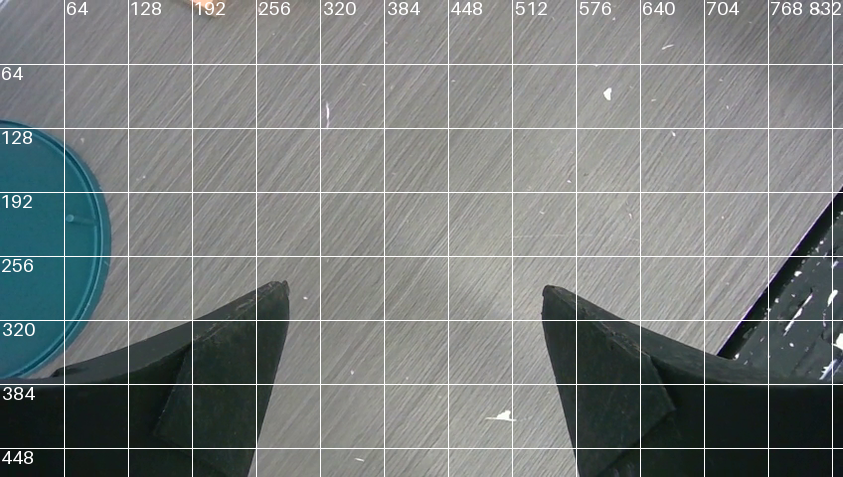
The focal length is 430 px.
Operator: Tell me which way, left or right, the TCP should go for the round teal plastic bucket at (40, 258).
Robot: left
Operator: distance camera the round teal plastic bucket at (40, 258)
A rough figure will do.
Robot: 0.35 meters
